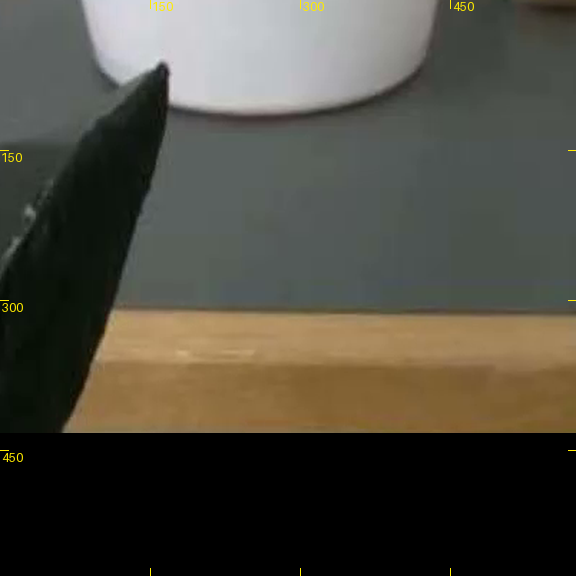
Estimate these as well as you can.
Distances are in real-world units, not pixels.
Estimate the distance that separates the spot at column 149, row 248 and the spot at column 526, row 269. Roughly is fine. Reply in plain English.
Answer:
~14cm
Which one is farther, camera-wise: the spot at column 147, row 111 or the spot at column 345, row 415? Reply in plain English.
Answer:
The spot at column 345, row 415, it's more distant.
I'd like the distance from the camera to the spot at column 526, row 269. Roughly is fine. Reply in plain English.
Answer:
25cm from the camera.
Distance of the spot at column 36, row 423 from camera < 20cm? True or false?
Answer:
true
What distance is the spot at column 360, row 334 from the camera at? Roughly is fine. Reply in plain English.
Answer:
Its depth is about 23cm.
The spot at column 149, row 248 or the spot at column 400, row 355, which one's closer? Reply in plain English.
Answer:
That's the spot at column 400, row 355.
